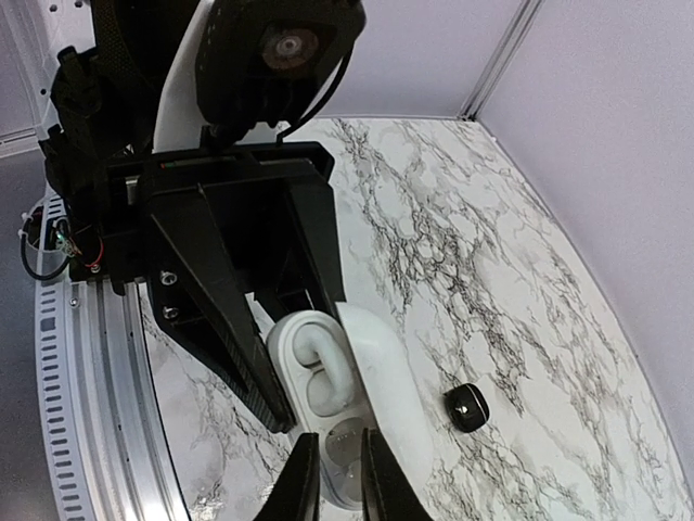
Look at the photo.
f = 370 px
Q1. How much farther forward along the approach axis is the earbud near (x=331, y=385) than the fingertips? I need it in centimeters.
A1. About 1.4cm

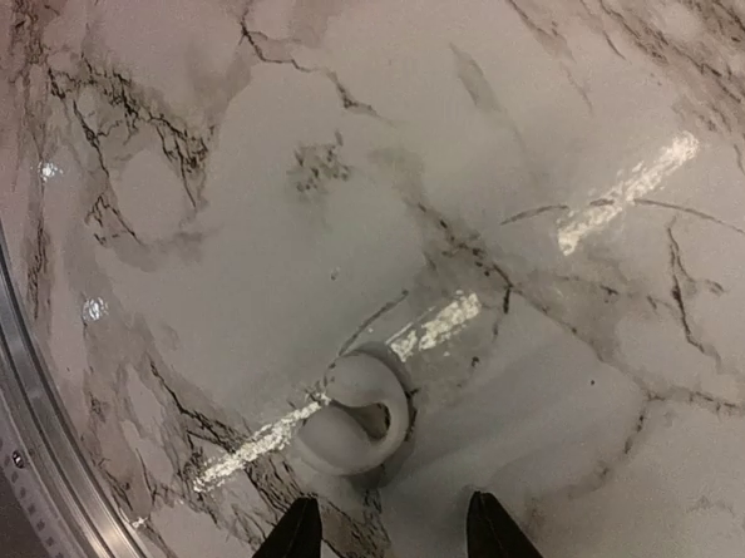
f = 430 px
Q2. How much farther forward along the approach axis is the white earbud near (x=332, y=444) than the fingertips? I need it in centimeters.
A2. About 1.1cm

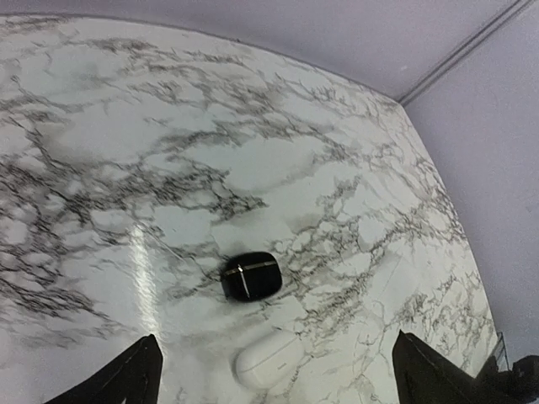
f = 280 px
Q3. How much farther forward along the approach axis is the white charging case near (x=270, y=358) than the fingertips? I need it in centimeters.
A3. About 8.4cm

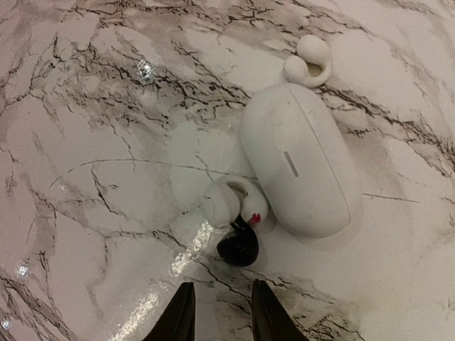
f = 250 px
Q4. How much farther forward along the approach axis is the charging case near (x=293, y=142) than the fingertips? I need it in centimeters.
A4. About 2.1cm

